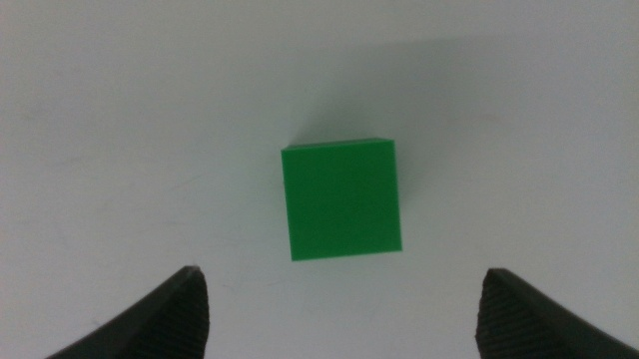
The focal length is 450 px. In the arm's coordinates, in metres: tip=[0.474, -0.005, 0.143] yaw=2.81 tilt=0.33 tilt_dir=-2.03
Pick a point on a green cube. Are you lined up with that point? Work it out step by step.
Green cube: at (341, 200)
Where the gripper would land: (325, 251)
Error right in the picture: about 0.007 m
Error up in the picture: about 0.023 m
Picture right, in the arm's axes = (cos(yaw), sin(yaw)) = (cos(2.81), sin(2.81)) = (-0.946, 0.326)
Picture up, in the arm's axes = (-sin(yaw), cos(yaw)) = (-0.326, -0.946)
Move = error right * picture right + error up * picture up = 0.007 * (-0.946, 0.326) + 0.023 * (-0.326, -0.946) = (-0.014, -0.019) m
Target = tip + move = (0.474, -0.005) + (-0.014, -0.019) = (0.460, -0.024) m
Distance to move = sqrt((-0.014)^2 + (-0.019)^2) = 0.024 m
Lined up (within 0.02 m)? 0.024 >= 0.02, so no
